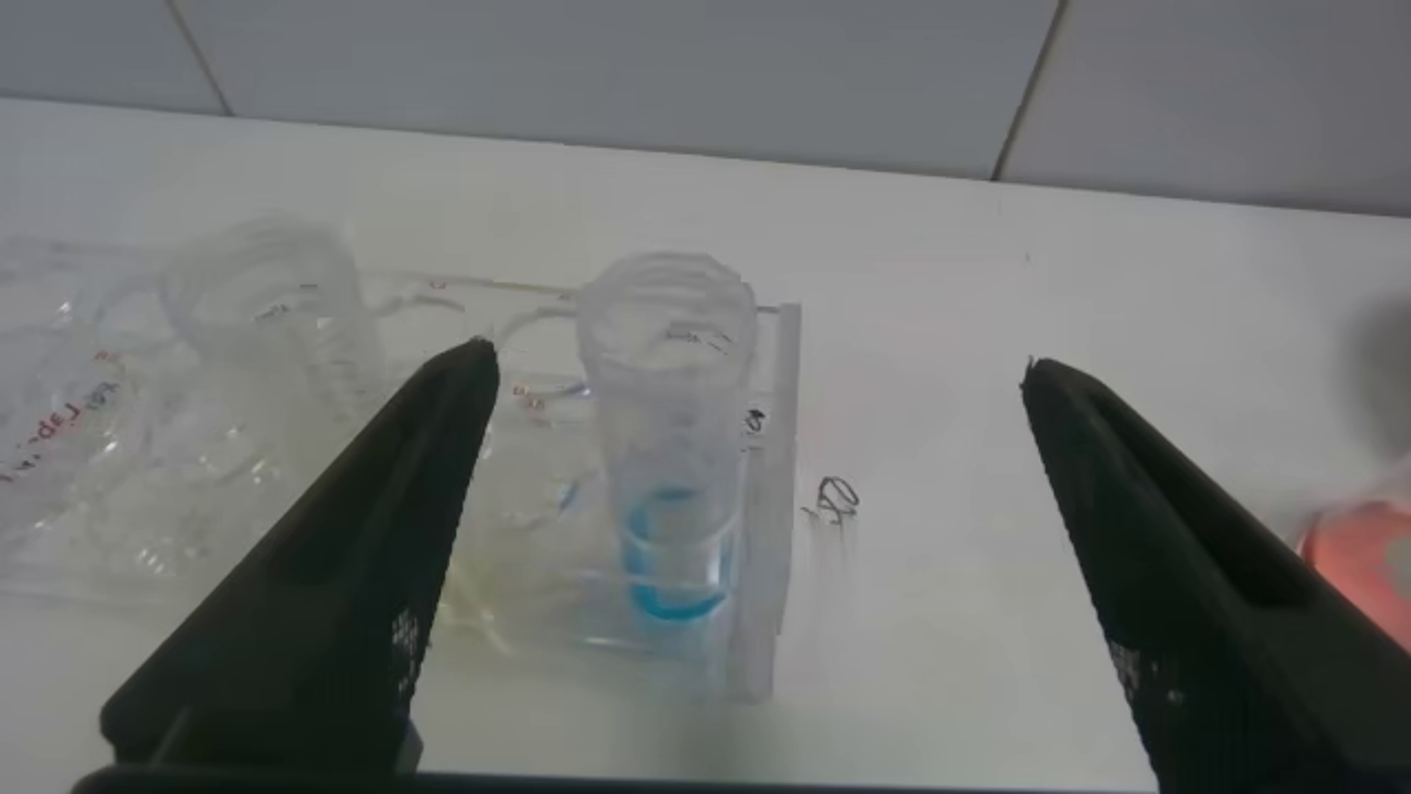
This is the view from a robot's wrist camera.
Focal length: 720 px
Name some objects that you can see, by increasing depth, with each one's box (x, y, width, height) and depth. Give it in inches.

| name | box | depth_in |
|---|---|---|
| clear plastic bag | [439, 282, 359, 419] | 8.1 |
| clear plastic bag | [0, 238, 293, 369] | 8.9 |

